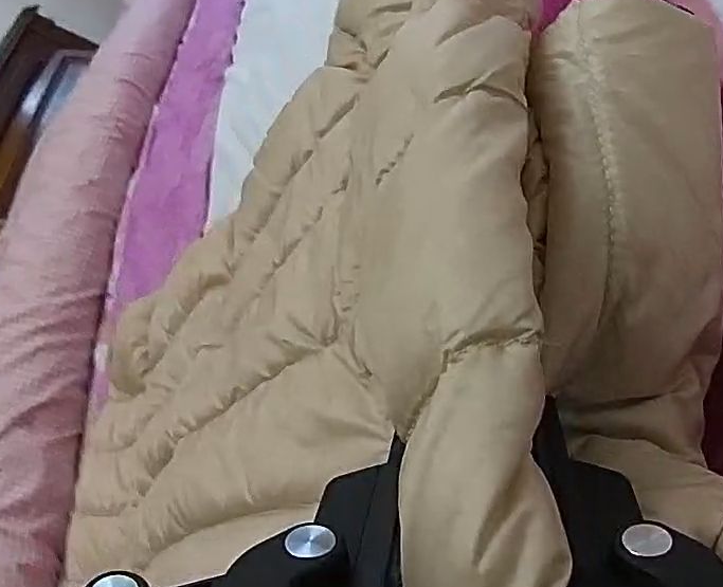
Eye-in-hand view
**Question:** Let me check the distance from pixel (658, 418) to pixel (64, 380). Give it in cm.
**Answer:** 99.1 centimetres.

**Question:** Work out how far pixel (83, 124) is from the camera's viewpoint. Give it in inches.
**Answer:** 46.8 inches.

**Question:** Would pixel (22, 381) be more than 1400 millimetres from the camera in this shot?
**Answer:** Nope.

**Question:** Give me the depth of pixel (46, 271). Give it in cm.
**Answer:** 101.0 centimetres.

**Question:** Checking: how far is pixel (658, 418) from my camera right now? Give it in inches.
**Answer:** 4.6 inches.

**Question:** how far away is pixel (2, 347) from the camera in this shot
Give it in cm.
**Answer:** 93.7 centimetres.

